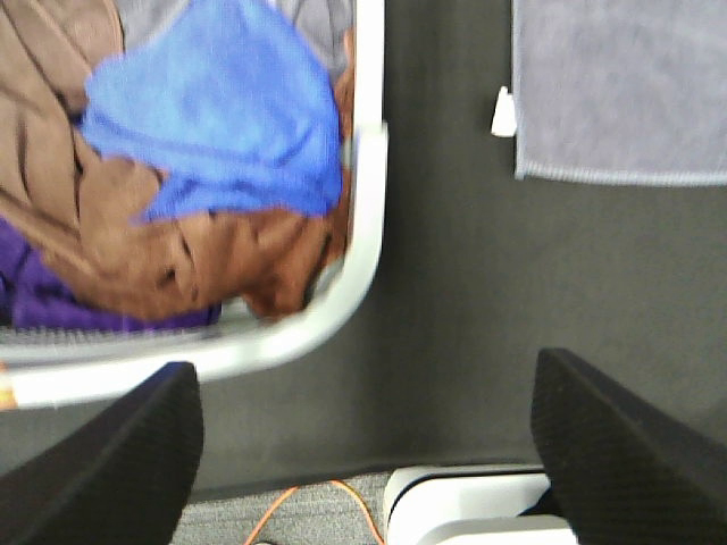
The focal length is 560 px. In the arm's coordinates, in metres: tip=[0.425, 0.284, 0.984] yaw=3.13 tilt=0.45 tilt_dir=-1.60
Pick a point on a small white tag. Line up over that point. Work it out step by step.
Small white tag: pixel (503, 119)
Where the gripper would land: (347, 329)
Gap right in the image ~ 0.104 m
Gap up in the image ~ 0.145 m
Image right, in the arm's axes = (cos(yaw), sin(yaw)) = (cos(3.13), sin(3.13)) = (-1.000, 0.012)
Image up, in the arm's axes = (-sin(yaw), cos(yaw)) = (-0.012, -1.000)
Move = gap right * image right + gap up * image up = 0.104 * (-1.000, 0.012) + 0.145 * (-0.012, -1.000) = (-0.106, -0.144) m
Target = tip + move = (0.425, 0.284) + (-0.106, -0.144) = (0.319, 0.140) m
Length of the move = sqrt((-0.106)**2 + (-0.144)**2) = 0.179 m
Lined up before the move (within 0.02 m)? 0.179 >= 0.02, so no
